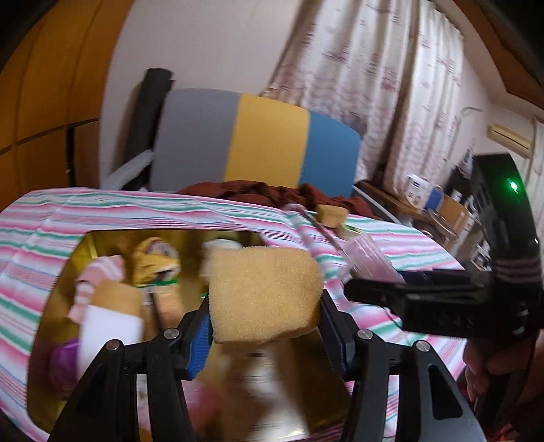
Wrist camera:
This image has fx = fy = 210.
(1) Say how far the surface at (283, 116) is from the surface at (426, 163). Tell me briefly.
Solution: About 135.2 cm apart.
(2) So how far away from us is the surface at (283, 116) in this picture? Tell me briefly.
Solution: About 93.4 cm.
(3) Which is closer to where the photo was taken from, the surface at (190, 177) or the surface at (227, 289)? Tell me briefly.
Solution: Looks like the surface at (227, 289).
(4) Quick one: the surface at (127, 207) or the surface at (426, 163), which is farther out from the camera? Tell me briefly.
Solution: The surface at (426, 163) is further away.
